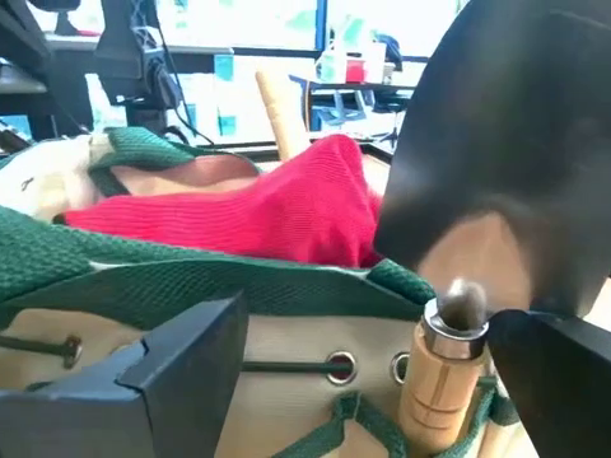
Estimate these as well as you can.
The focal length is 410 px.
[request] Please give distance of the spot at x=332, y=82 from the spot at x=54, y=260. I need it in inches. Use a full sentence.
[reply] The 3D distance between the spot at x=332, y=82 and the spot at x=54, y=260 comes to 93.2 in.
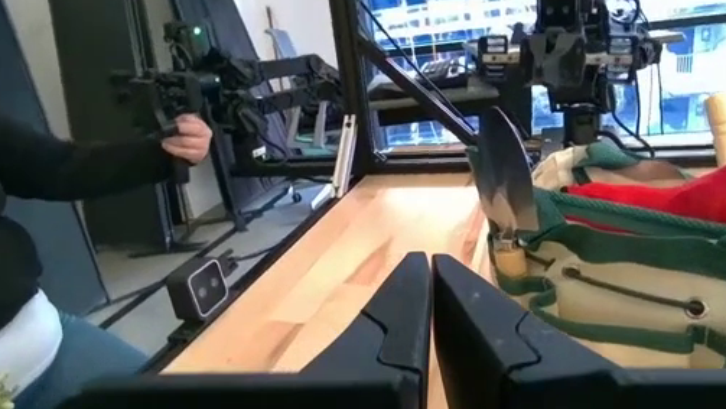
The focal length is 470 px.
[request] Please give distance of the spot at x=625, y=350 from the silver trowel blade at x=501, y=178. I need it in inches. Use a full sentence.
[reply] The 3D distance between the spot at x=625, y=350 and the silver trowel blade at x=501, y=178 comes to 4.3 in.
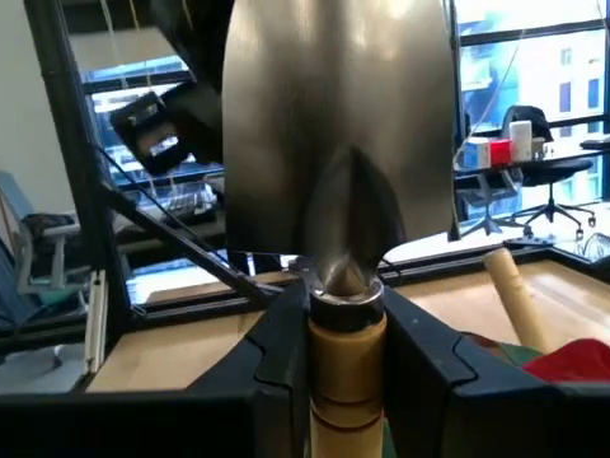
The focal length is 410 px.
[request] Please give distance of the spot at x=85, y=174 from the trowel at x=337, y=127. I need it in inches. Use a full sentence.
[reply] The 3D distance between the spot at x=85, y=174 and the trowel at x=337, y=127 comes to 24.0 in.
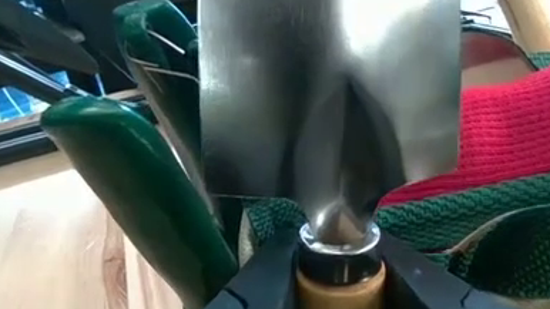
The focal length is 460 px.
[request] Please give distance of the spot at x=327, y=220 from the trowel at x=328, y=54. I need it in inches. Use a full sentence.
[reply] The 3D distance between the spot at x=327, y=220 and the trowel at x=328, y=54 comes to 1.1 in.
